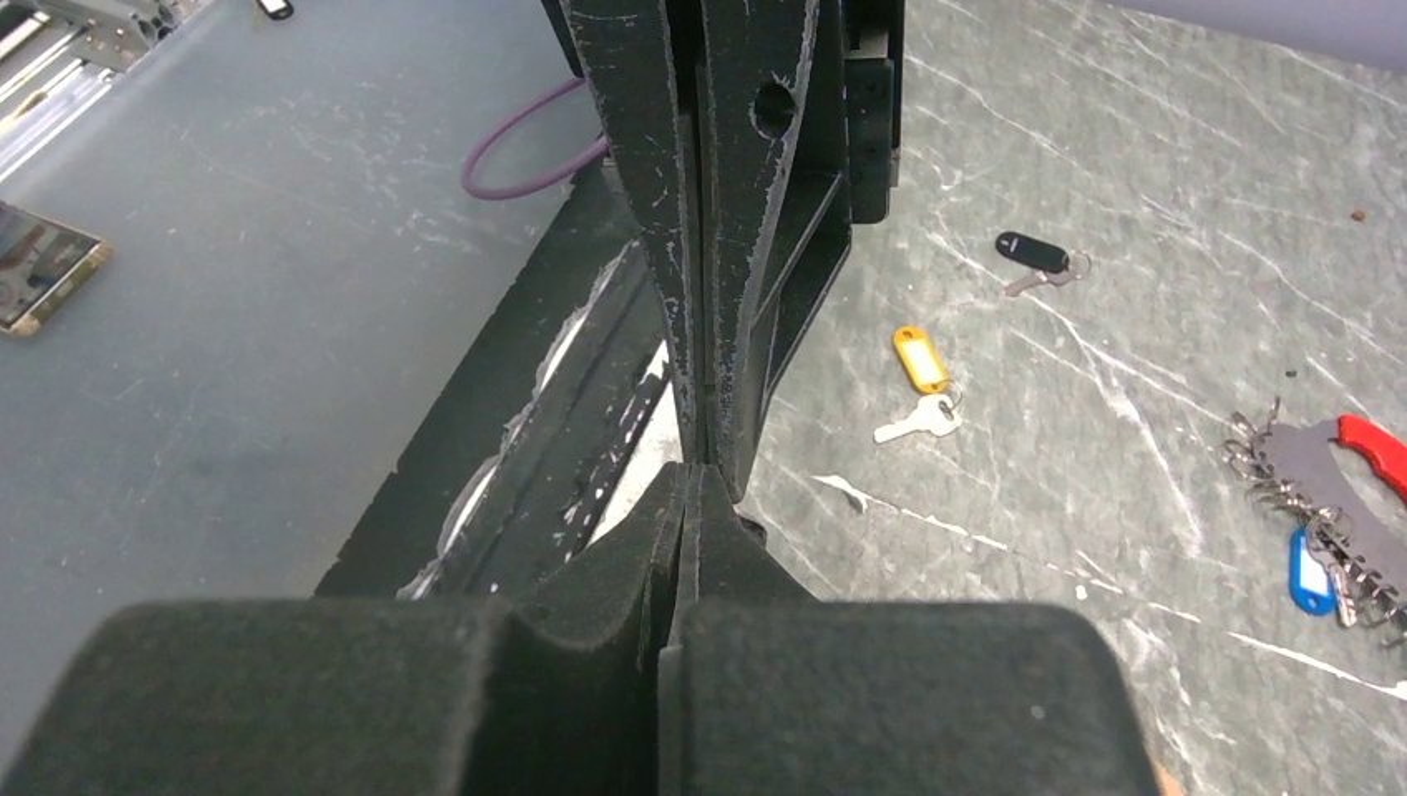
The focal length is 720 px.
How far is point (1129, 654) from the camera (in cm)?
36.7
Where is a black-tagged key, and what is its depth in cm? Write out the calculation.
Position in the image: (1032, 252)
Endpoints: (995, 240), (1069, 265)
Size in pixels = sqrt((1069 - 995)^2 + (265 - 240)^2) = 78 px
Real size ≈ 5.1 cm
Distance = focal length * real size / size in pixels = 720 * 5.1 / 78 = 47.1 cm
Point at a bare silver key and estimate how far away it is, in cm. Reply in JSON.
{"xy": [929, 418], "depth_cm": 42.8}
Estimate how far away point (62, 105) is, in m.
0.55
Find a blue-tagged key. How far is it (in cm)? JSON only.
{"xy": [1311, 589], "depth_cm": 38.0}
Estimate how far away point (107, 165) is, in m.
0.52
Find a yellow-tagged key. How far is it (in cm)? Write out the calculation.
Position in the image: (916, 349)
Endpoints: (905, 327), (938, 392)
Size in pixels = sqrt((938 - 905)^2 + (392 - 327)^2) = 73 px
Real size ≈ 4.7 cm
Distance = focal length * real size / size in pixels = 720 * 4.7 / 73 = 46.4 cm
